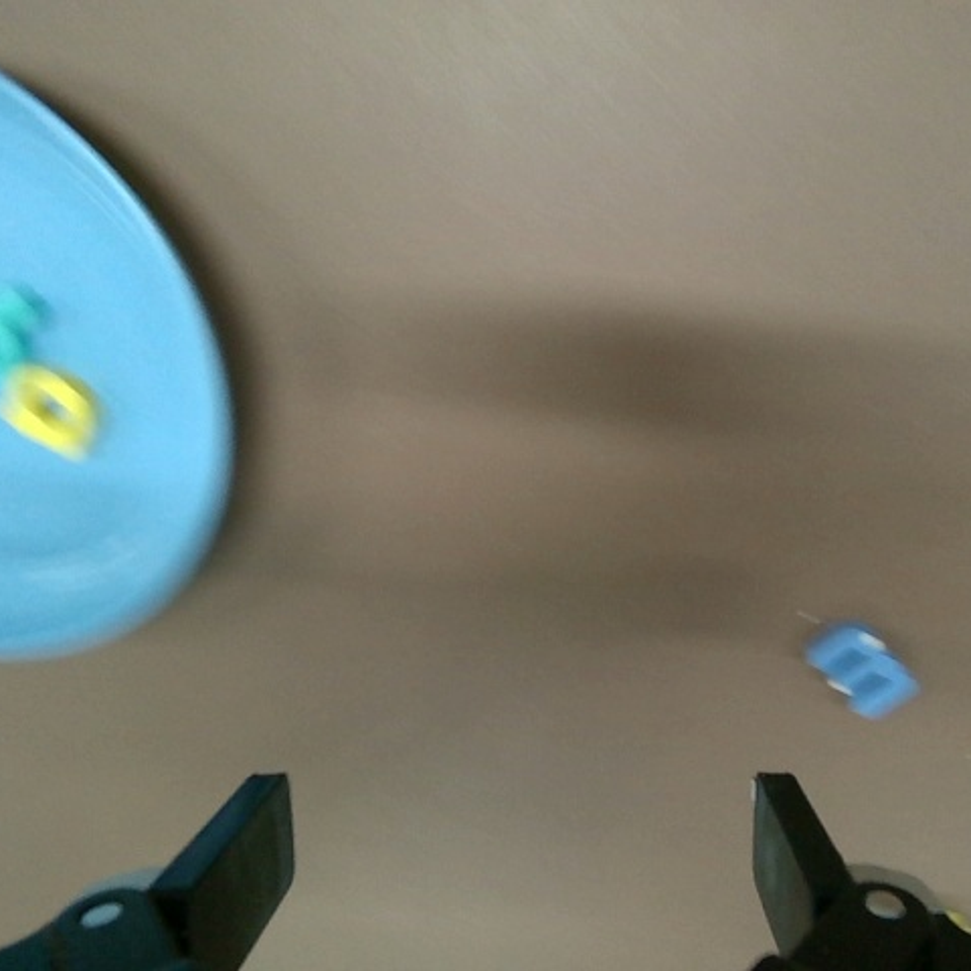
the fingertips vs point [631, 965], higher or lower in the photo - Higher.
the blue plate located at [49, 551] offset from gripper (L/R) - Left by 17.7 cm.
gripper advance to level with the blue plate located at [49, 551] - 11.6 cm.
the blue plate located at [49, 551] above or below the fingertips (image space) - Above.
